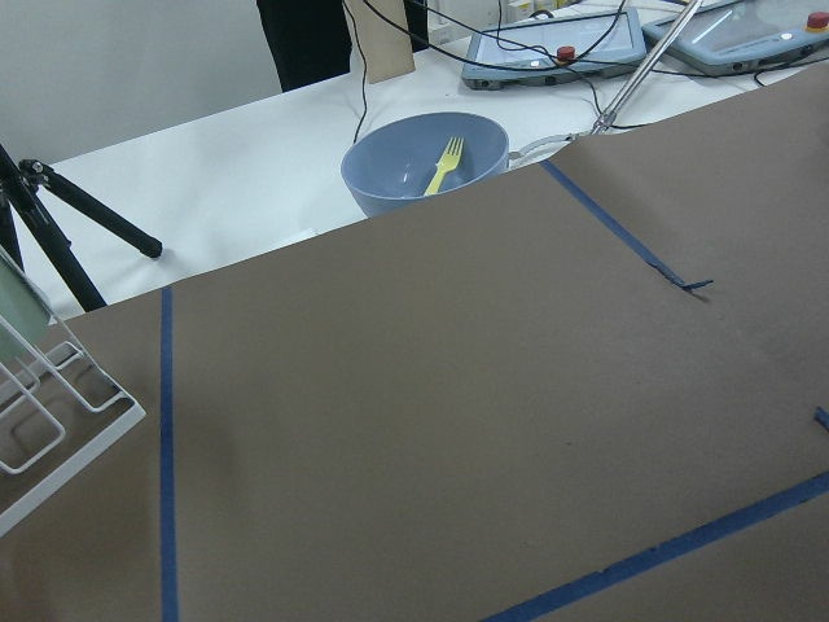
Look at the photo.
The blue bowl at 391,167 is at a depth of 75.3 centimetres.
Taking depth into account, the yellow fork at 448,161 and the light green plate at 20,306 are 49.5 centimetres apart.
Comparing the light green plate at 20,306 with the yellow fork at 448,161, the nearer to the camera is the light green plate.
